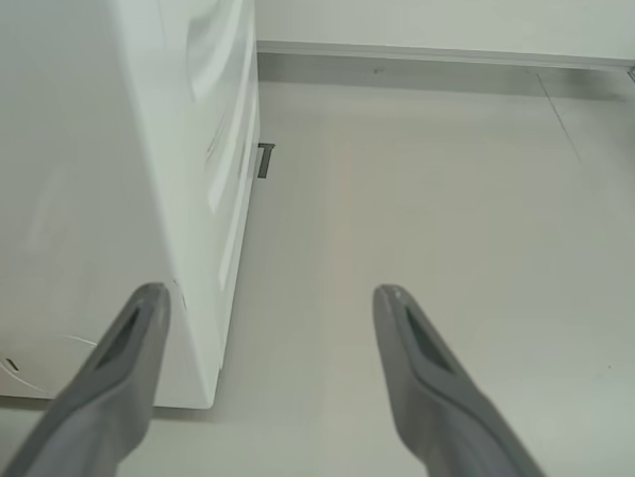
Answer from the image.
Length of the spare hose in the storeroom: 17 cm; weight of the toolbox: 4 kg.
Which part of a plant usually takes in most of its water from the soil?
The roots
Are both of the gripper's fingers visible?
Yes, both are visible.
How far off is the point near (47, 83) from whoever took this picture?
~203 mm
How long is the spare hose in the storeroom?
The spare hose is 17 cm long.
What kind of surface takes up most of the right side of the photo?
It is a smooth, plain, pale grey surface.
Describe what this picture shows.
Two grey gripper fingers reach in from the bottom of the view, with a glossy white object with molded ridges on the left and a plain pale grey surface beside it.
